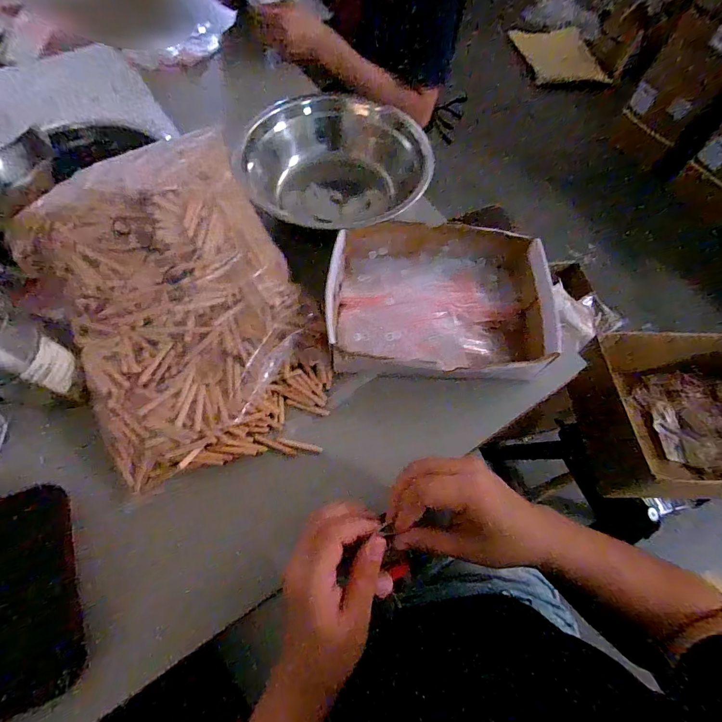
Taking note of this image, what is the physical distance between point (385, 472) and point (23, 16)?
3.284 ft

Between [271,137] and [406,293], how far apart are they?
27.6 cm

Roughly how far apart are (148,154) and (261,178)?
150 millimetres

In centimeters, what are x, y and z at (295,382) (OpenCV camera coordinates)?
(-7.2, 2.4, 40.9)

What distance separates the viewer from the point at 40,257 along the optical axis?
341 millimetres

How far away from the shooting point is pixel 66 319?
0.352 meters

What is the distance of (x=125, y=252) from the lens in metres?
0.346

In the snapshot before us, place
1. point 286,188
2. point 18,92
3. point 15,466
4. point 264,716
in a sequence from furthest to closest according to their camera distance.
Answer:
point 18,92 > point 286,188 > point 15,466 > point 264,716

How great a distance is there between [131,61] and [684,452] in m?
1.176

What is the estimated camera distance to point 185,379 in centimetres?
37.4

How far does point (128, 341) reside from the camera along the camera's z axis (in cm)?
35.2

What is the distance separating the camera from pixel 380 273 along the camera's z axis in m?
0.464

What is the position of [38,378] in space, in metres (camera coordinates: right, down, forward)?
(-0.283, 0.015, 0.325)

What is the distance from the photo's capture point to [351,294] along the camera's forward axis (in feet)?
1.492

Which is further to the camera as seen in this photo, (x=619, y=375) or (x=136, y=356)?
(x=619, y=375)

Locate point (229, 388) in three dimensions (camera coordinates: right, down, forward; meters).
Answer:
(-0.139, 0.029, 0.391)

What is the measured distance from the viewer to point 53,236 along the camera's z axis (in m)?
0.339

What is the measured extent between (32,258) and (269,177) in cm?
28.9

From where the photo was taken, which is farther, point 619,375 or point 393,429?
point 619,375

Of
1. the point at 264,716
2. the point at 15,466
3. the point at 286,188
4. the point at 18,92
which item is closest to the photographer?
the point at 264,716

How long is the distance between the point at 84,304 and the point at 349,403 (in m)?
0.274

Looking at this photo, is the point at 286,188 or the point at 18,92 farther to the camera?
the point at 18,92

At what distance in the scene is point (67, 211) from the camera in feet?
1.113
